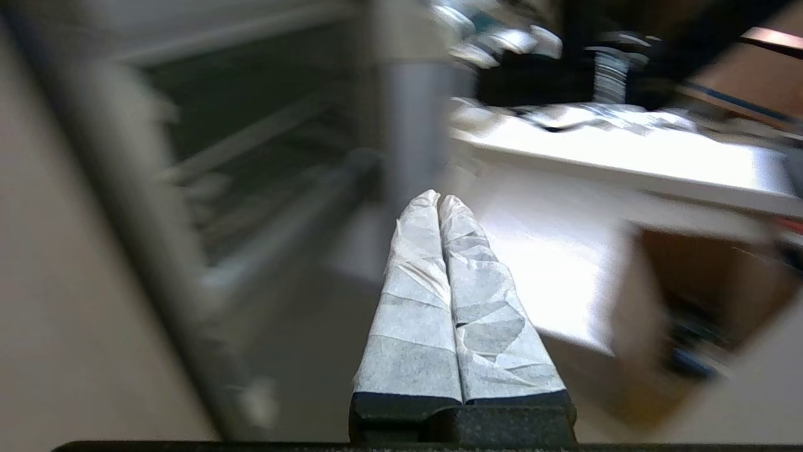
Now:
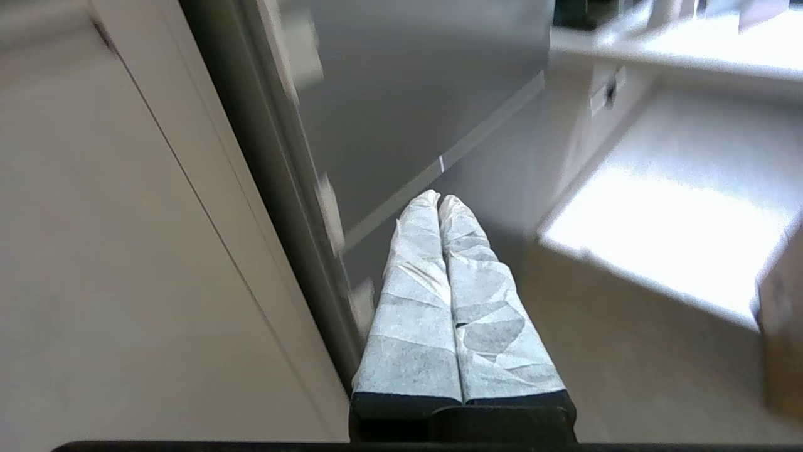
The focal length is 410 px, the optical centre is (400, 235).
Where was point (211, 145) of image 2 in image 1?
[66, 294]
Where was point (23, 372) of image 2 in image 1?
out of view
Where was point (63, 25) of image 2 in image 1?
out of view
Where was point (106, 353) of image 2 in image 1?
out of view
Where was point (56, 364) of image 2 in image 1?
out of view
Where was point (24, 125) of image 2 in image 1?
out of view
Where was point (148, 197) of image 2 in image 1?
out of view
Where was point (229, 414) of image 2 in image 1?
out of view
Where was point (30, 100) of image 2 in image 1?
out of view
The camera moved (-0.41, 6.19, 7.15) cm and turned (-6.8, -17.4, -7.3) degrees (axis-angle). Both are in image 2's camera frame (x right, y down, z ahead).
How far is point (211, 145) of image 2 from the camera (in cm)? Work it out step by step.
Match in image 1: (66, 294)
Lens distortion: small
With the camera's turn undone = (66, 294) rotated by (6.8, 17.4, 7.3) degrees = (236, 211)
Shift in y = 211 - 145 = 66 px
Pixels from centre = 211 - 235 = -24 px
Depth = (focal length * move down - pixels from centre * move ahead) / shift = (410 * 6.19 - (-24) * 7.15) / 66 = (2537.9 - (-171.6)) / 66 = 2709.5 / 66 = 41.1 cm
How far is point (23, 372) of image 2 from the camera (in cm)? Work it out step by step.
Match in image 1: out of view, so can't triangulate
Estimated depth: about 38.3 cm
